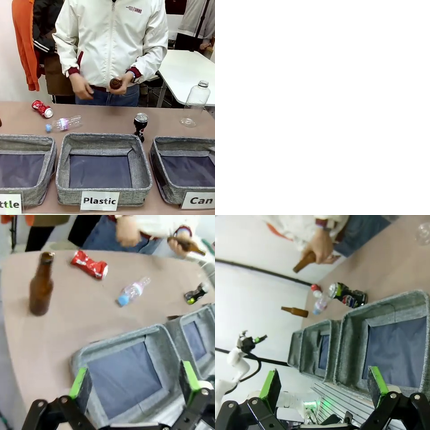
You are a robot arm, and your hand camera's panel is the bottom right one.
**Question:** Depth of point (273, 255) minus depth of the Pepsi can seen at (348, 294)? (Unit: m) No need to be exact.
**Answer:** 1.1 m more distance.

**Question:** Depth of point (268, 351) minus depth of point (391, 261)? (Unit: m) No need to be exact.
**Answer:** 1.0 m more distance.

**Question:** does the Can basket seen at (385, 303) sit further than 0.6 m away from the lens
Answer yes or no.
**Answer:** No.

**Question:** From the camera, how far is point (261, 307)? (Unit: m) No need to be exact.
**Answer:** The camera is 1.6 m from point (261, 307).

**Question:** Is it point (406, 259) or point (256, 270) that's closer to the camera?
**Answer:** Point (406, 259) is the nearer one.

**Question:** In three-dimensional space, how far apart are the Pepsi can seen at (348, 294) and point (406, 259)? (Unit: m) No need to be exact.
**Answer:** My estimate is 0.2 m.

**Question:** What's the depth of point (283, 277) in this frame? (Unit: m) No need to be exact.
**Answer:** Around 1.9 m.

